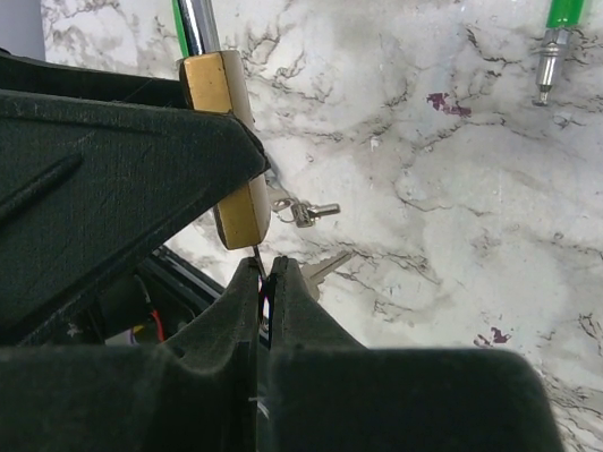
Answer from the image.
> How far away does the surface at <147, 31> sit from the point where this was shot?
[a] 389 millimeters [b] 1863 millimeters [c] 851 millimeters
a
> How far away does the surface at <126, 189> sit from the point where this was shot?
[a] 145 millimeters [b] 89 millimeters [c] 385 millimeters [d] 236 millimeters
b
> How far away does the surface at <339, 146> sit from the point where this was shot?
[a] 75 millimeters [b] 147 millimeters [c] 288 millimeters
c
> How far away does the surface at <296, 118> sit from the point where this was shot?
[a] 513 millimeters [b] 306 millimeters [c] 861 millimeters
b
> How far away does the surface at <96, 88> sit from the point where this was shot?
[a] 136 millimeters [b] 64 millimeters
a
